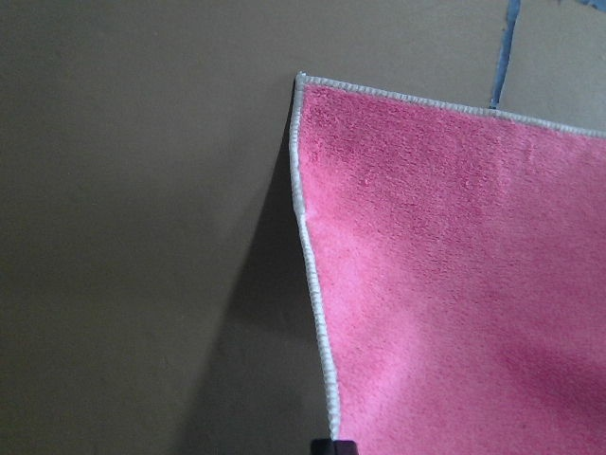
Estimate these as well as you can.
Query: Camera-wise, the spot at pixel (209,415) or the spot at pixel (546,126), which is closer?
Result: The spot at pixel (209,415).
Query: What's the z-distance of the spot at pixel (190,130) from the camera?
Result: 26.8 cm.
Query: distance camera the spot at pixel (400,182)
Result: 28.7 cm.
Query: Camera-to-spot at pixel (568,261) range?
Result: 30.6 cm.
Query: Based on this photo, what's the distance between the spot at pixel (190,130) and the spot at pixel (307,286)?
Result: 11.9 cm.
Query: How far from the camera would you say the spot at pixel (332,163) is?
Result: 28.1 cm.
